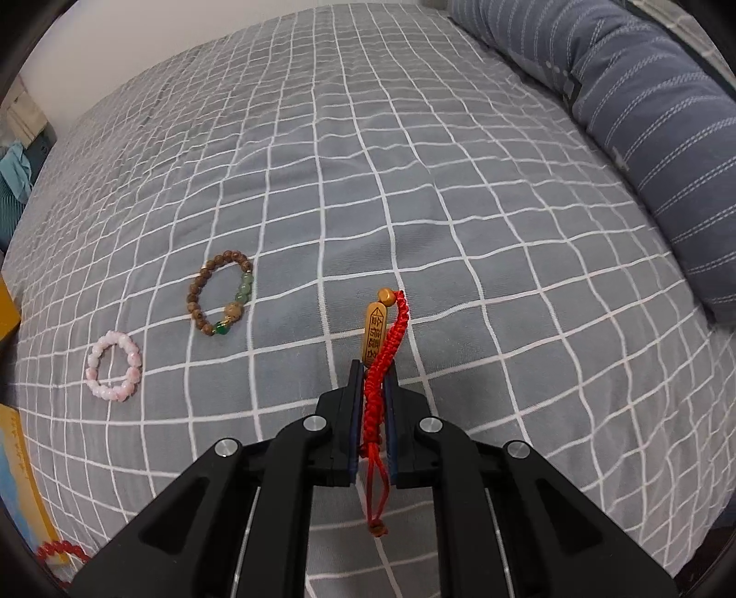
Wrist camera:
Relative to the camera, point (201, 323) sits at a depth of 16.7 cm.
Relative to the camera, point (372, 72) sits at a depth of 34.4 cm.
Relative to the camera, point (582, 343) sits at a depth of 15.2 cm.
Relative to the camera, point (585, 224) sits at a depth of 20.0 cm.
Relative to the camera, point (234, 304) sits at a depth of 17.3 cm.
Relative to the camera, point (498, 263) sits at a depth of 18.5 cm.
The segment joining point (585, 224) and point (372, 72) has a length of 38.0 cm.
